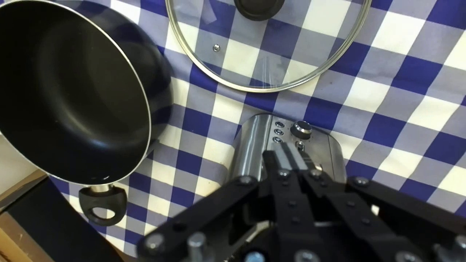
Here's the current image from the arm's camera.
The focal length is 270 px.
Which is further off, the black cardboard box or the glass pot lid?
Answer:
The black cardboard box
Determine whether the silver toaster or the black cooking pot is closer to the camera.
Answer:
The silver toaster
